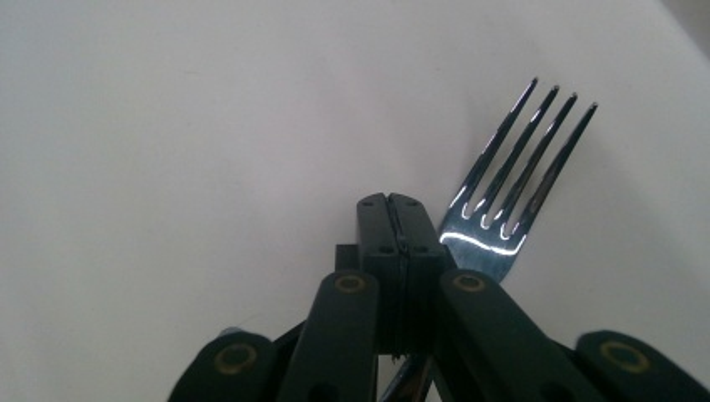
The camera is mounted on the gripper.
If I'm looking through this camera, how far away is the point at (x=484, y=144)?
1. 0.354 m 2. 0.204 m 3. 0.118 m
3
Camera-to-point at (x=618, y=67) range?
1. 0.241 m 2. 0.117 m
2
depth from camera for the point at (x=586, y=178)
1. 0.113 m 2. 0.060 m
1
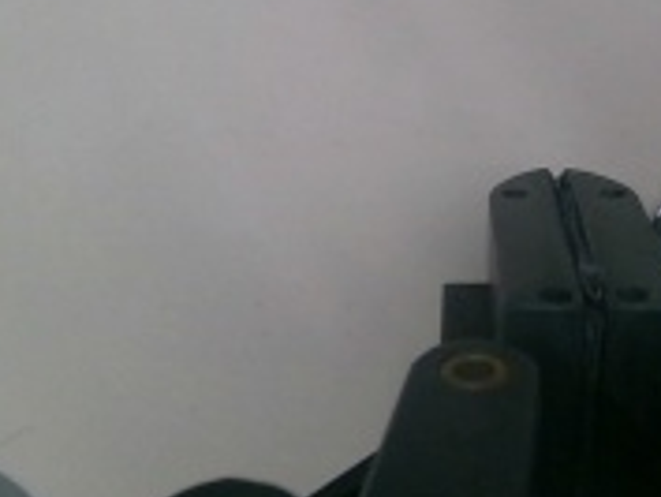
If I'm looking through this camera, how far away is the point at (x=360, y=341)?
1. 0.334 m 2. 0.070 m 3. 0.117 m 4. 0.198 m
3
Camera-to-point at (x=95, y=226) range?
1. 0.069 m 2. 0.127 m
2
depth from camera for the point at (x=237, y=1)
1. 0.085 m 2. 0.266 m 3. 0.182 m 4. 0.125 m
4
